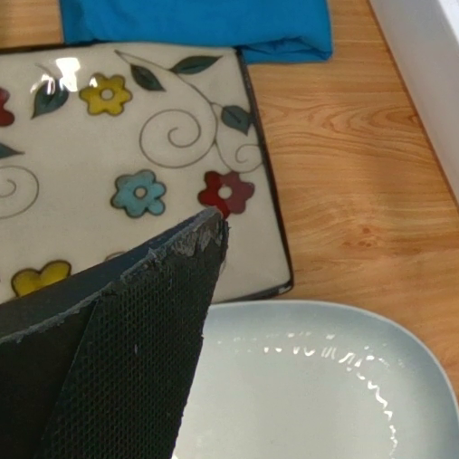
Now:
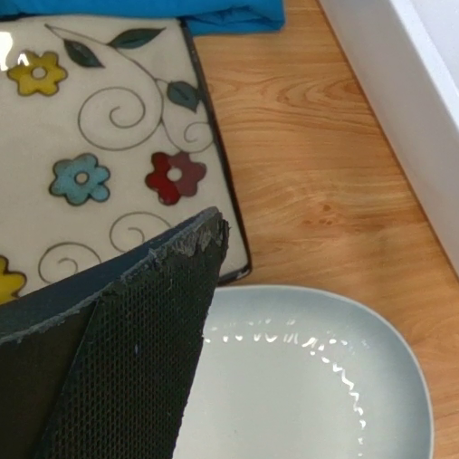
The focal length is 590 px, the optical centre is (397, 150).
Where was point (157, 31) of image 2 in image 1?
[215, 58]
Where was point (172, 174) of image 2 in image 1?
[223, 192]
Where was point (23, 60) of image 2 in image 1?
[94, 82]
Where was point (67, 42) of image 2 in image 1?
[133, 66]
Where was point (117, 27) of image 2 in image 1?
[179, 54]
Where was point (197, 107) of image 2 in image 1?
[249, 130]
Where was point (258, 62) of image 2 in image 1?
[306, 90]
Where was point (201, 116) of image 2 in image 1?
[252, 138]
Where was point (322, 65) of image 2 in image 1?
[366, 94]
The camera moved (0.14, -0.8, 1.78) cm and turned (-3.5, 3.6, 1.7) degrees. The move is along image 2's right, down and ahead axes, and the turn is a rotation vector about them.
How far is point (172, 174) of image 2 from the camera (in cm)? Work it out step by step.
Match in image 1: (223, 192)
Lens distortion: small
Corrected for the turn = (223, 192) rotated by (3.5, -3.6, -1.7) degrees = (183, 162)
Disparity in y = 162 - 174 = -12 px
Pixels from centre = 162 - 150 = 12 px
Depth = (focal length * move down - pixels from centre * move ahead) / disparity = (590 * (-0.8) - 12 * 1.78) / (-12) = (-472 - 21.36) / (-12) = -493.36 / (-12) = 41.1 cm
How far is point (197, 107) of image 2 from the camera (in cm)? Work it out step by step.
Match in image 1: (249, 130)
Lens distortion: small
Corrected for the turn = (249, 130) rotated by (3.5, -3.6, -1.7) degrees = (207, 98)
Disparity in x = 207 - 197 = 10 px
Pixels from centre = 207 - 397 = -190 px
Depth = (focal length * move right - pixels from centre * move ahead) / disparity = (590 * 0.14 - (-190) * 1.78) / 10 = (82.6 - (-338.2)) / 10 = 420.8 / 10 = 42.1 cm
